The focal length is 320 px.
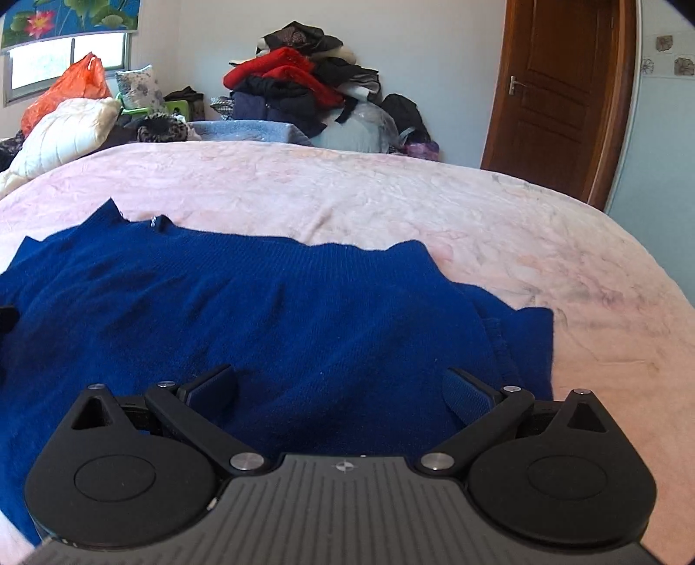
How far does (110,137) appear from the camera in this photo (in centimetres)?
63.4

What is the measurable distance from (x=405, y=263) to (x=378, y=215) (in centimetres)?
13.0

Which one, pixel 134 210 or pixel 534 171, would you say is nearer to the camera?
pixel 134 210

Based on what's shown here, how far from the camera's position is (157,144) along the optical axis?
2.005ft

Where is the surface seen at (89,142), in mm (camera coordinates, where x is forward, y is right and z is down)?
(549, -620, -360)

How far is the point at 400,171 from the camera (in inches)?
20.02

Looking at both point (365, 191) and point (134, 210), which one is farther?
point (365, 191)

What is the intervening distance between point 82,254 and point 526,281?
1.304 ft

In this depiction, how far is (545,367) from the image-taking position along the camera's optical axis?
0.16 meters

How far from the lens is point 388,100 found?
188.8 cm

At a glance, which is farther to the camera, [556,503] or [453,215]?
[453,215]

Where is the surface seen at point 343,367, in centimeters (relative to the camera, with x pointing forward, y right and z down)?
(14.3, 0.0, 3.5)

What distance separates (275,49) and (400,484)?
6.778 ft

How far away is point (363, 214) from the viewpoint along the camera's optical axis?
34.7cm

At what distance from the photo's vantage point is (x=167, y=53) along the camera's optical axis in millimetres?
1950

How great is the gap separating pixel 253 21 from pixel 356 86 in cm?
119.0

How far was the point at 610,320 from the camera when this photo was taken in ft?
0.72

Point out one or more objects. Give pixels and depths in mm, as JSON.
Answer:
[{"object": "blue sweater", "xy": [281, 312], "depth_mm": 173}]
